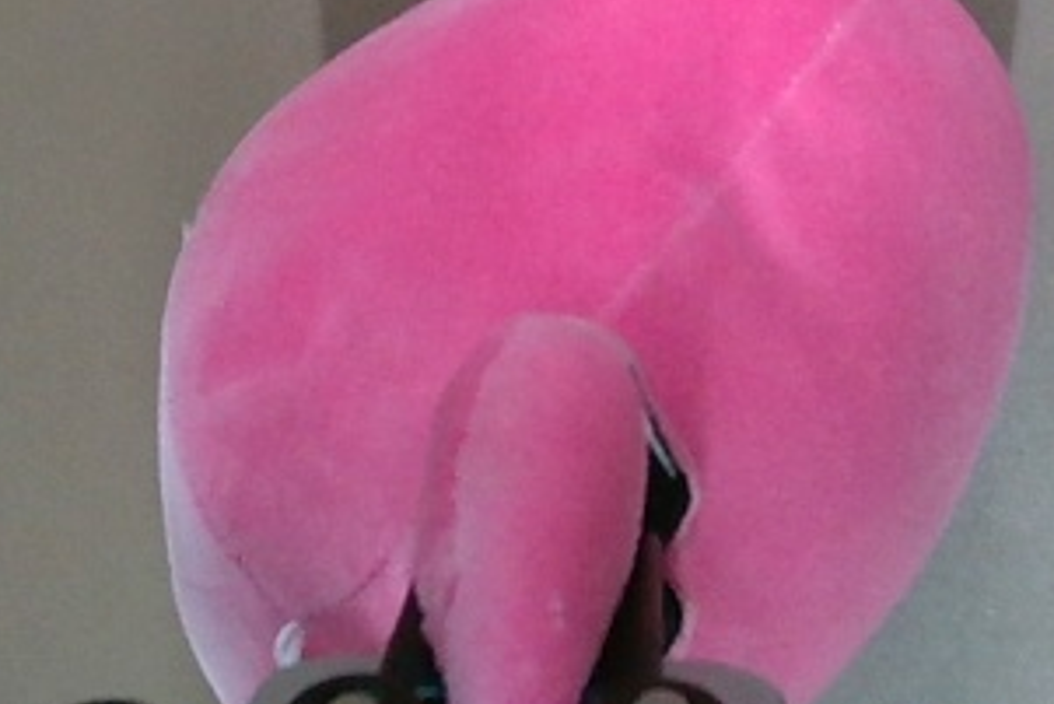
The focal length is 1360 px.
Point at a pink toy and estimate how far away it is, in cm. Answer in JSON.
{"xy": [698, 155], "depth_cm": 18.9}
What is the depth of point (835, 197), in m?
0.193
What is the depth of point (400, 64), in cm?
20.8
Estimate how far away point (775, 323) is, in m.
0.184
